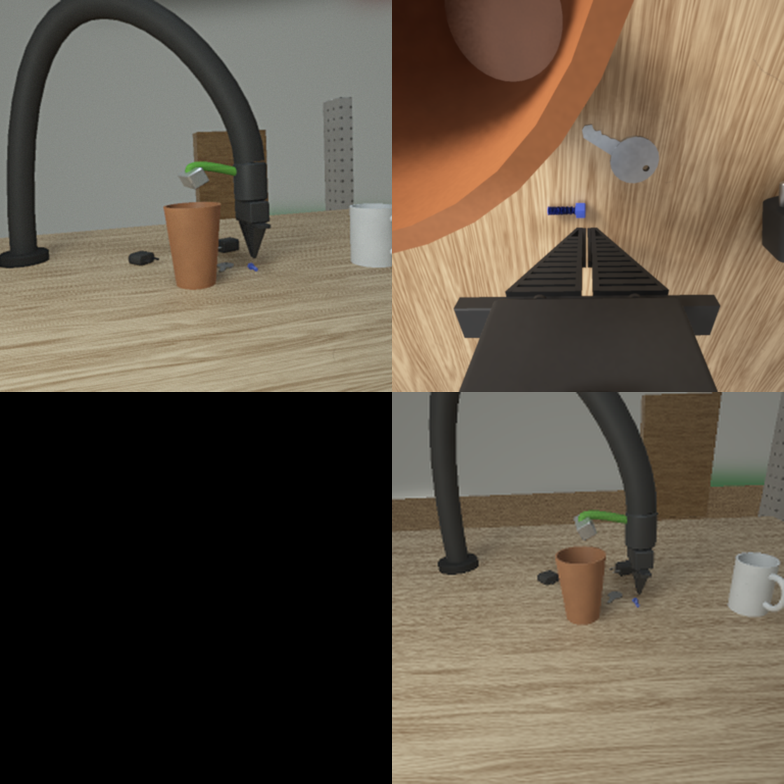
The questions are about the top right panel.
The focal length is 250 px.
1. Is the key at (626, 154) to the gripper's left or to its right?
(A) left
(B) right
(B)
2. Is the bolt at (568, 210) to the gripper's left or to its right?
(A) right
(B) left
(B)
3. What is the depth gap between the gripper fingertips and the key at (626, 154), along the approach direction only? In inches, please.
0.6 inches
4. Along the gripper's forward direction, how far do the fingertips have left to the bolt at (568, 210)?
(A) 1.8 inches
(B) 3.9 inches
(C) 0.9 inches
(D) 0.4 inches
(D)
